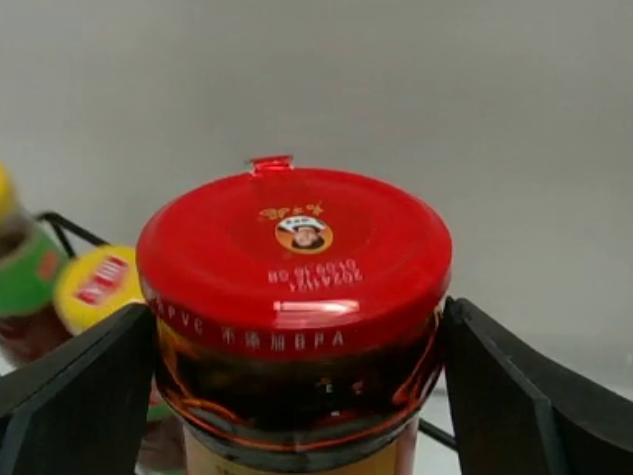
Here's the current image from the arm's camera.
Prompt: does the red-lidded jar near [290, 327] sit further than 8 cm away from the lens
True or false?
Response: True

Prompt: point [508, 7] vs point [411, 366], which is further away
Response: Point [508, 7]

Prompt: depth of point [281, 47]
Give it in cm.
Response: About 34.7 cm

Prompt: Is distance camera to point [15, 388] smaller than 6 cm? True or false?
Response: False

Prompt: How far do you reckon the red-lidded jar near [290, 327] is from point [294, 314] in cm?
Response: About 0.2 cm

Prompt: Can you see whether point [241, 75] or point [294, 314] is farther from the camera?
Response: Point [241, 75]

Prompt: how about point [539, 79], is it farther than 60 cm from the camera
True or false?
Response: False

